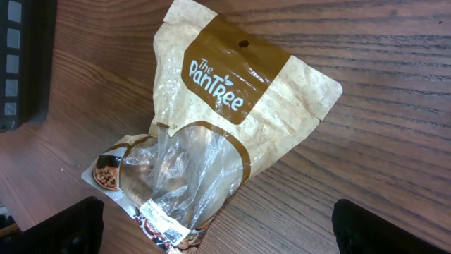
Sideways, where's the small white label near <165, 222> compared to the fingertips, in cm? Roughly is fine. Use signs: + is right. -5
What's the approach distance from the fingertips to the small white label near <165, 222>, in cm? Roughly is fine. 8
